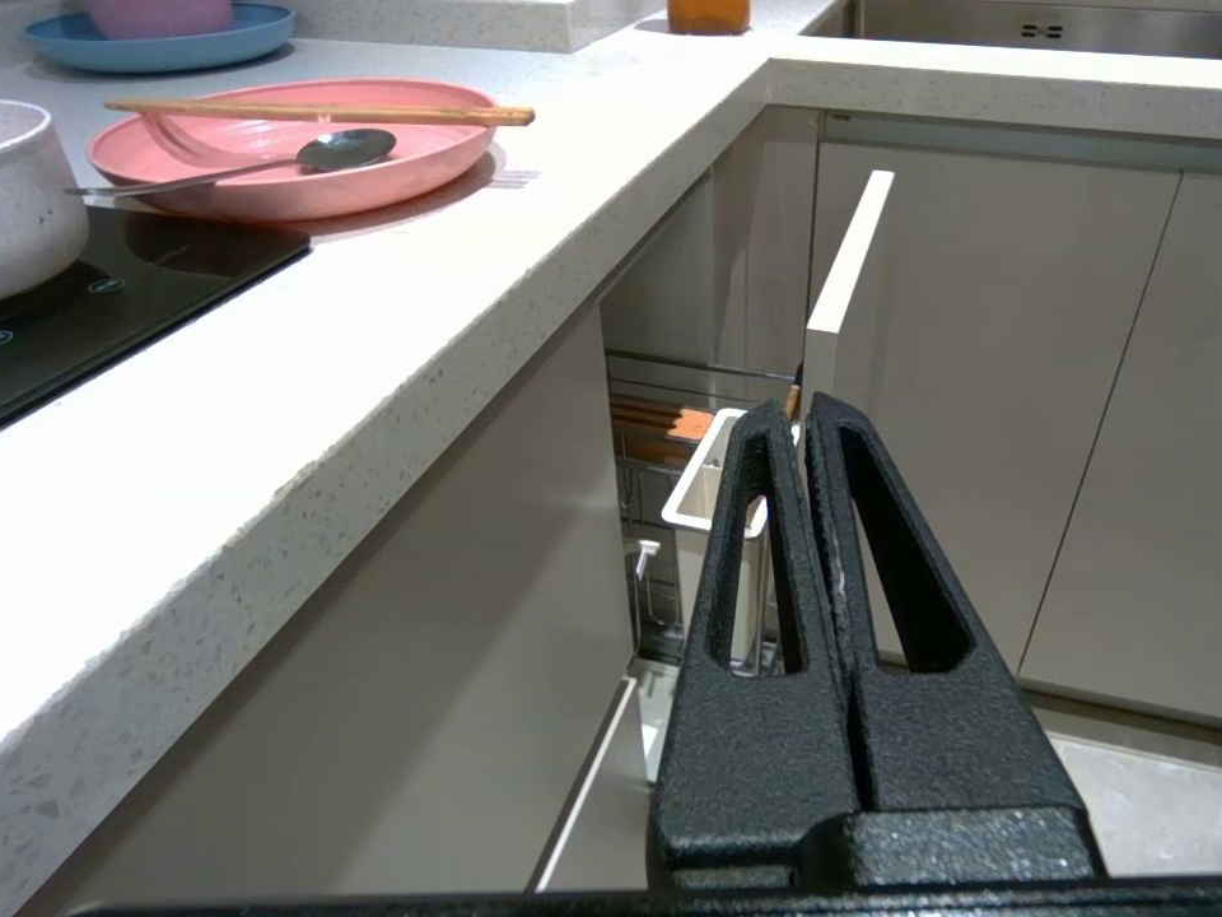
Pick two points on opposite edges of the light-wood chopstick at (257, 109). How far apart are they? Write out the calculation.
Real size ≈ 23.3 cm
Opposite edges: (106, 106), (533, 117)
Apparent size = √((533 - 106)² + (117 - 106)²) = 427 px
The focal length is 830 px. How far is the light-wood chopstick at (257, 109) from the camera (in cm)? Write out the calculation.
Depth = focal length × real size / apparent size = 830 × 23.3 / 427 = 45.3 cm
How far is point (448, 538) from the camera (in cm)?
37.3
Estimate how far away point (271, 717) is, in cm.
27.5
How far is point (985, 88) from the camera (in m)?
0.670
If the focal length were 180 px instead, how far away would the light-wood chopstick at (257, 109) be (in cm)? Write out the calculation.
Depth = focal length × real size / apparent size = 180 × 23.3 / 427 = 9.8 cm
